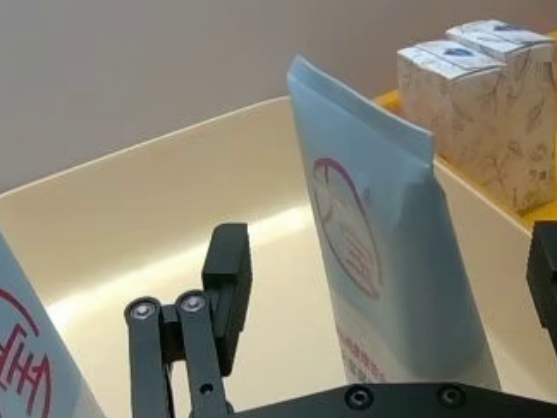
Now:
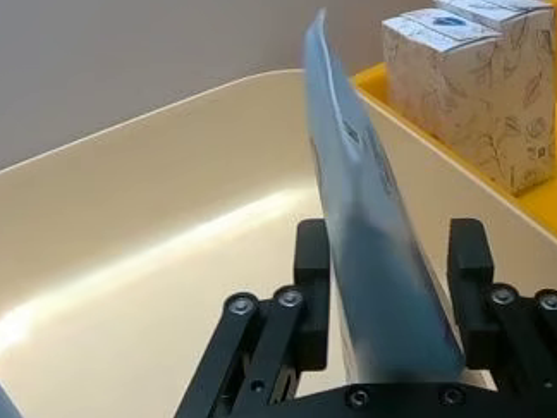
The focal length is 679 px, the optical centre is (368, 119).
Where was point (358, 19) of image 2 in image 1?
[376, 49]
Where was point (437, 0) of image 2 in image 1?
[448, 33]
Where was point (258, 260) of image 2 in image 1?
[280, 268]
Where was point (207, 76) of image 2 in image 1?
[235, 97]
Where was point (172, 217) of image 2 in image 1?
[198, 227]
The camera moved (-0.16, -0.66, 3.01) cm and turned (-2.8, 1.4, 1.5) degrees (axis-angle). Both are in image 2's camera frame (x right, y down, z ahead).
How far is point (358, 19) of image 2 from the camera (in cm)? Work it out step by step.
In image 1: (376, 49)
Lens distortion: small
Without the rotation = (376, 49) rotated by (2.8, -1.4, -1.5) degrees = (357, 15)
Parallax in y = 15 − 19 = -4 px, too small to triangulate
Depth by eye ≈ 41.4 cm
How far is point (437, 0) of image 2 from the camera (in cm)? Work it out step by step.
In image 1: (448, 33)
Lens distortion: small
Without the rotation = (448, 33) rotated by (2.8, -1.4, -1.5) degrees = (429, -3)
Parallax in x = 429 − 437 = -8 px, too small to triangulate
Depth by eye ≈ 36.6 cm
